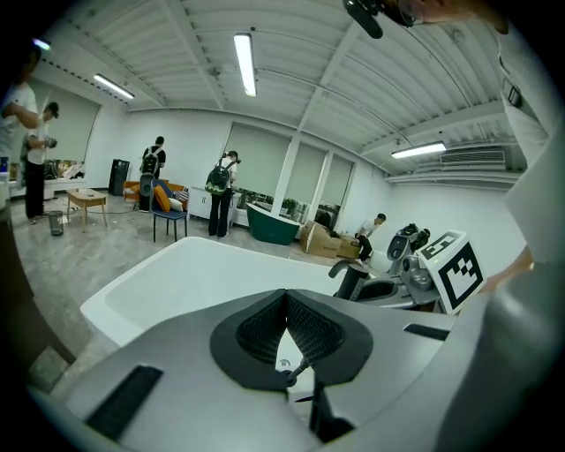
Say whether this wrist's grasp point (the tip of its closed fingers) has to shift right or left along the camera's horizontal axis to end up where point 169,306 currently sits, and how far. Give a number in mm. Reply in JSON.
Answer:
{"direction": "left", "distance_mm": 558}

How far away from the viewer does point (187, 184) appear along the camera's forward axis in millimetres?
2841

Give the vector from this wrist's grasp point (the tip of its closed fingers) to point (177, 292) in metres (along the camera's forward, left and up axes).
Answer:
(0.431, 0.558, -0.290)

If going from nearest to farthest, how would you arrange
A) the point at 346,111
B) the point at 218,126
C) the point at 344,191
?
the point at 346,111
the point at 218,126
the point at 344,191

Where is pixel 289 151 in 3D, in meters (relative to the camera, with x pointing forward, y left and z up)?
(2.992, -0.124, 1.833)

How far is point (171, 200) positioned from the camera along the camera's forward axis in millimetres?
1467

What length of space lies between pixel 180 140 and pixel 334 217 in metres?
4.62

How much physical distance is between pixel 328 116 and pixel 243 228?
312.3 centimetres

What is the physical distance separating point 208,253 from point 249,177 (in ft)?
9.09

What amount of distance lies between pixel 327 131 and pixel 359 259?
3.28m

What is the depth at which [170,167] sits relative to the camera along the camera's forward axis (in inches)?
104.21

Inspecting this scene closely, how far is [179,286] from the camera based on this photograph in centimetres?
56.4

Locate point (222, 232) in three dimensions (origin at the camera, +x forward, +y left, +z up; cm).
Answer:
(225.1, 110.6, -10.9)

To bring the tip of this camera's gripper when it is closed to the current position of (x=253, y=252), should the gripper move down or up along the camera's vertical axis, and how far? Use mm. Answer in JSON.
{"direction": "down", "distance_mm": 111}

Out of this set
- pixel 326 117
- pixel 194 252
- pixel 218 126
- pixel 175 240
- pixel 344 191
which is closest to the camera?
pixel 194 252

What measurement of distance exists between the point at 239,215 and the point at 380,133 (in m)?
3.60

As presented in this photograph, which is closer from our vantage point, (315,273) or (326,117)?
(315,273)

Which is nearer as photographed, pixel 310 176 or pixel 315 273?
pixel 315 273

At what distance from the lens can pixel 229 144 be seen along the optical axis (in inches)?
112.07

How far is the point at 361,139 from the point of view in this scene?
2.52 m

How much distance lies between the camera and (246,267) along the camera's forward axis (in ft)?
2.70

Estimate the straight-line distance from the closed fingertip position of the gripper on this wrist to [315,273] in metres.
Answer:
0.87

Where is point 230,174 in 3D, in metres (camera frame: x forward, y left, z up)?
(1.962, 0.846, 0.833)

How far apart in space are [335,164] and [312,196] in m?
1.07

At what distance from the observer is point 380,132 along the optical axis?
2.02 m

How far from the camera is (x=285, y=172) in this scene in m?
3.10

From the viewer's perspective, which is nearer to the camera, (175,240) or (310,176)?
(175,240)
